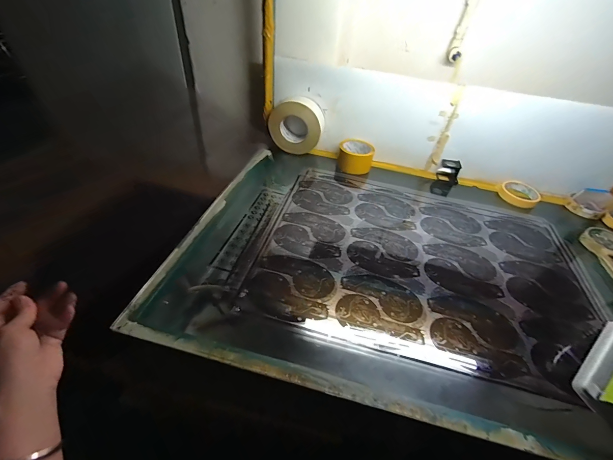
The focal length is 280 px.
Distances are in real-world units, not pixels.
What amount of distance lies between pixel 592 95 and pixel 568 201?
0.330 meters

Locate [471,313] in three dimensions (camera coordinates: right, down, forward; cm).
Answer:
(27.1, 13.8, 46.5)

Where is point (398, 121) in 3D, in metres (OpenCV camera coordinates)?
(0.252, -0.296, 0.772)

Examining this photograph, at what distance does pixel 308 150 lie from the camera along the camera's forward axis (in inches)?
31.82

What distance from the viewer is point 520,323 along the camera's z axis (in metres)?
0.463

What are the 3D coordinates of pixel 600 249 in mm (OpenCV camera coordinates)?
(629, 41, 606)

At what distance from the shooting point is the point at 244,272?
18.95 inches

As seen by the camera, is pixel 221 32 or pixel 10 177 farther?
pixel 10 177

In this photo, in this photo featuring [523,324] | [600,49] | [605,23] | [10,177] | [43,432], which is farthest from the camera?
[10,177]

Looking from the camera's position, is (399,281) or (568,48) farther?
(568,48)

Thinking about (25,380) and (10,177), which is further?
(10,177)

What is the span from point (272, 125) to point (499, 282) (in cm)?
65.2

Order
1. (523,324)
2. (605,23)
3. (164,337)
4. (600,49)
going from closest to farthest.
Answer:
1. (164,337)
2. (523,324)
3. (605,23)
4. (600,49)

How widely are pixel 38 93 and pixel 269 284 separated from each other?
138.8cm

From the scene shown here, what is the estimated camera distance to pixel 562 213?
746 millimetres

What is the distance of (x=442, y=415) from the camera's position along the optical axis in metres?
0.358

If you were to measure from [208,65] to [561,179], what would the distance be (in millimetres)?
1103

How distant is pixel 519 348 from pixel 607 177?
69.6cm

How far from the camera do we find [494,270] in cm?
54.6

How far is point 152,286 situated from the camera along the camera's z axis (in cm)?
46.0

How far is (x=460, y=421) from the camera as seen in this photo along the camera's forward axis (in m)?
0.353

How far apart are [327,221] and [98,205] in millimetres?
1164

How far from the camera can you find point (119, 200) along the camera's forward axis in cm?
130.2
